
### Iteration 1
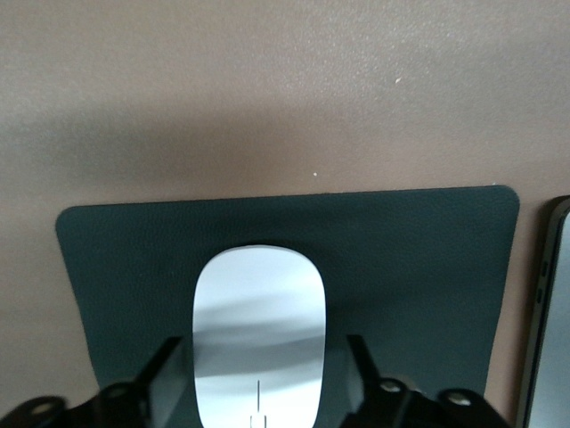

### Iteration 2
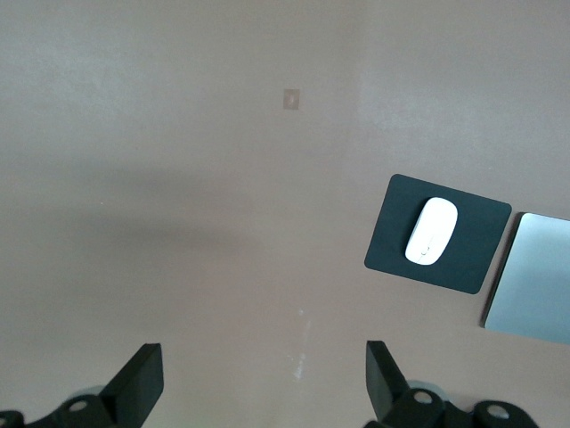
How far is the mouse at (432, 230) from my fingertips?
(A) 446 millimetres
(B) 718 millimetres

A

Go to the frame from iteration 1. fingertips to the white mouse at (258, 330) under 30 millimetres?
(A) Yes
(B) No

A

